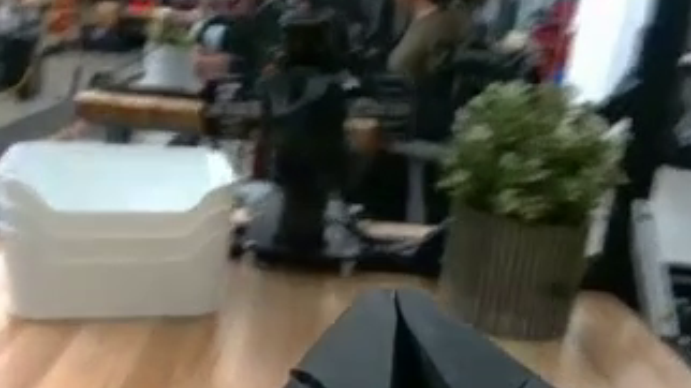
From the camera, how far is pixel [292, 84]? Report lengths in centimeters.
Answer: I'd say 63.1 cm.
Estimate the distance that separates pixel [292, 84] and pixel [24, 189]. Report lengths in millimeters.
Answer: It comes to 243 mm.
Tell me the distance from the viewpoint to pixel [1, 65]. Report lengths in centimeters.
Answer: Its depth is about 493.1 cm.
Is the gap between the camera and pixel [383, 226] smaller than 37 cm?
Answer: No.
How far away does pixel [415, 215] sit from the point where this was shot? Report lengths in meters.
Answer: Close to 0.818 m.
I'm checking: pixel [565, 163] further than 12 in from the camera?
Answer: Yes.
